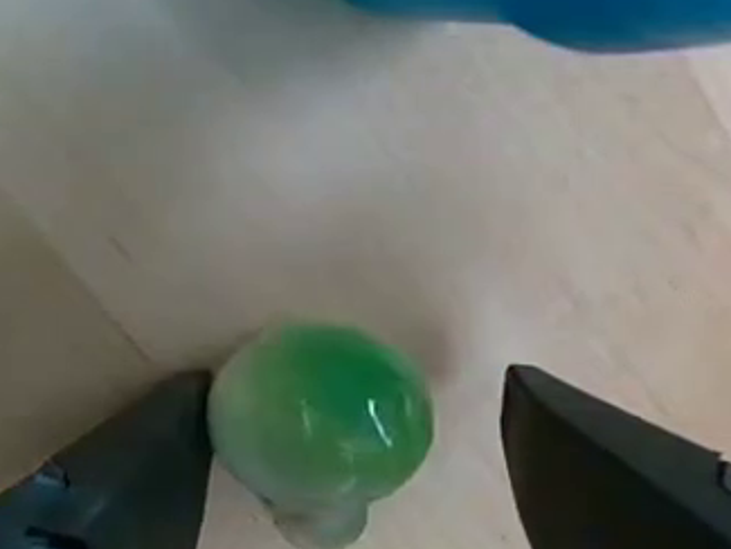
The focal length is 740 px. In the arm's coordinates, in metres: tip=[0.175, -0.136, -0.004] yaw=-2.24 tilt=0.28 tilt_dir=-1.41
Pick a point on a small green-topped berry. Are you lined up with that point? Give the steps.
Small green-topped berry: at (320, 417)
Going straight down, the gripper lands at: (353, 408)
Offset right in the image ≈ -0.008 m
Offset up in the image ≈ 0.004 m
Image right, in the arm's axes = (cos(yaw), sin(yaw)) = (cos(-2.24), sin(-2.24)) = (-0.620, -0.784)
Image up, in the arm's axes = (-sin(yaw), cos(yaw)) = (0.784, -0.620)
Move = offset right × image right + offset up × image up = -0.008 × (-0.620, -0.784) + 0.004 × (0.784, -0.620) = (0.008, 0.004) m
Target = tip + move = (0.175, -0.136) + (0.008, 0.004) = (0.183, -0.132) m
Length of the move = √(0.008² + 0.004²) = 0.009 m
Lined up (within 0.02 m)? 0.009 < 0.02, so yes
